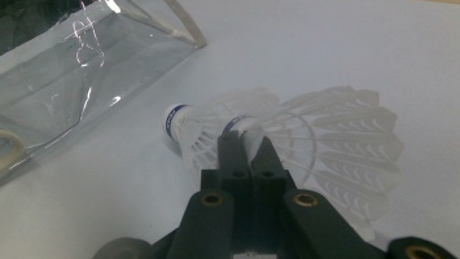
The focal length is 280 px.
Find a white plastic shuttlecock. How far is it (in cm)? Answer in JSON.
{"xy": [328, 128], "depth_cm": 13.2}
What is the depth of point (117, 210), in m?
0.172
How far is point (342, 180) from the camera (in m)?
0.124
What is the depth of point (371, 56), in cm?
20.6
